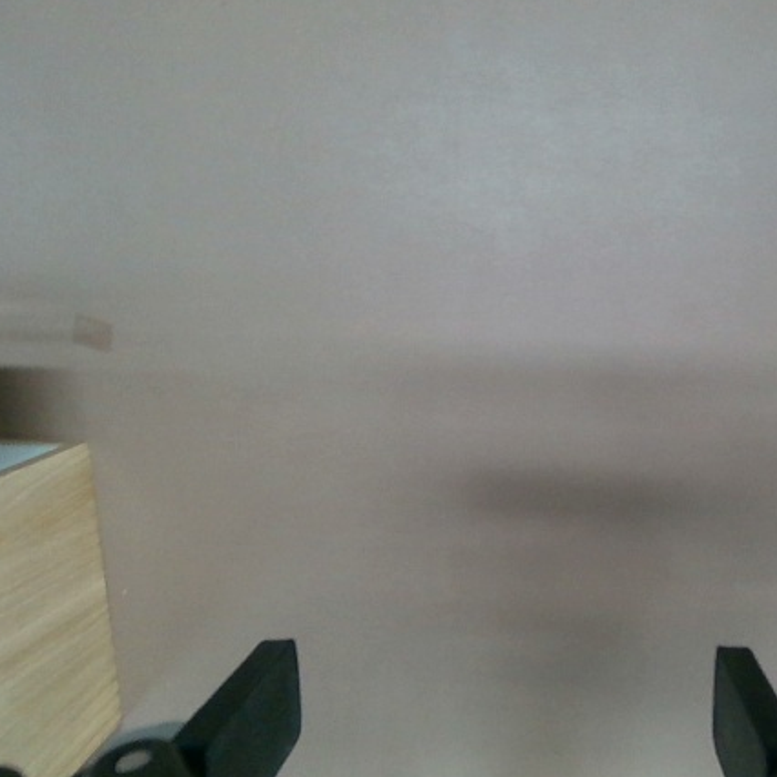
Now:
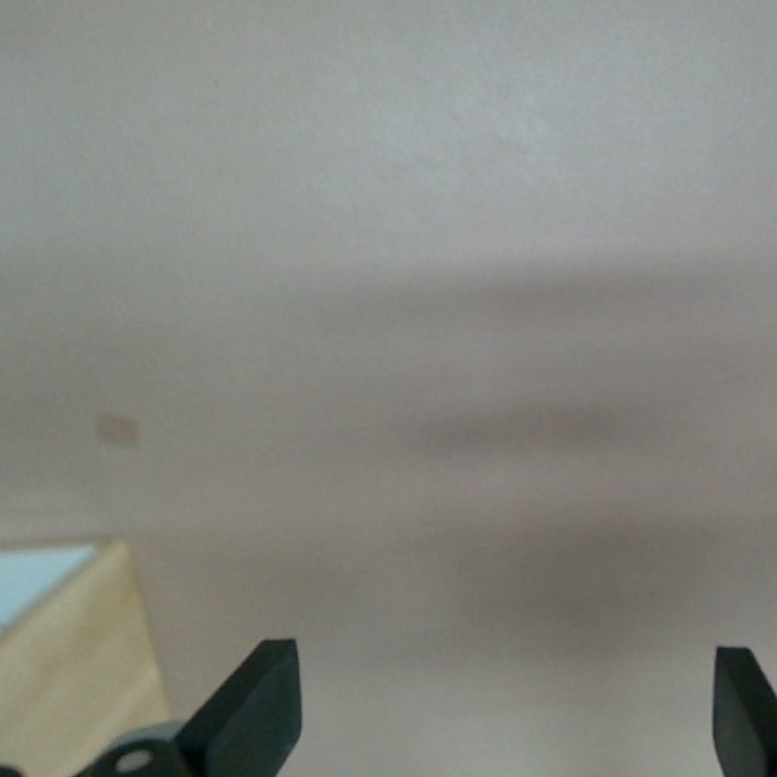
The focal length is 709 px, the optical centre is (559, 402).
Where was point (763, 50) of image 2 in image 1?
[752, 11]
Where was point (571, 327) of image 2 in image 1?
[542, 272]
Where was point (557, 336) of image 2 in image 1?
[527, 280]
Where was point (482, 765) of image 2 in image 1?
[417, 722]
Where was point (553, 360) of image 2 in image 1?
[521, 303]
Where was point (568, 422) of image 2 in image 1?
[531, 369]
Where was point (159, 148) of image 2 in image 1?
[161, 59]
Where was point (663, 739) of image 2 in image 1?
[604, 718]
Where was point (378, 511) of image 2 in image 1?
[336, 441]
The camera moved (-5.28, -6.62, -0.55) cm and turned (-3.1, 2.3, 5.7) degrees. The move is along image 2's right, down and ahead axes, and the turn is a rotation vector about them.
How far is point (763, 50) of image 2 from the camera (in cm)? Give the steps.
Same point in image 1: (752, 11)
Lens distortion: small
Without the rotation = (752, 11) rotated by (3.1, -2.3, -5.7) degrees = (685, -53)
Shift in y = -53 - 50 = -103 px
Pixels from centre = -53 - 402 = -455 px
Depth = (focal length * move down - pixels from centre * move ahead) / shift = (709 * (-6.62) - (-455) * (-0.55)) / (-103) = (-4693.58 - 250.25) / (-103) = -4943.83 / (-103) = 48.0 cm
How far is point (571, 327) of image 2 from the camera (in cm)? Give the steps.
Same point in image 1: (542, 272)
Lens distortion: small
Without the rotation = (542, 272) rotated by (3.1, -2.3, -5.7) degrees = (498, 235)
Shift in y = 235 - 327 = -92 px
Pixels from centre = 235 - 402 = -167 px
Depth = (focal length * move down - pixels from centre * move ahead) / shift = (709 * (-6.62) - (-167) * (-0.55)) / (-92) = (-4693.58 - 91.85) / (-92) = -4785.43 / (-92) = 52.0 cm
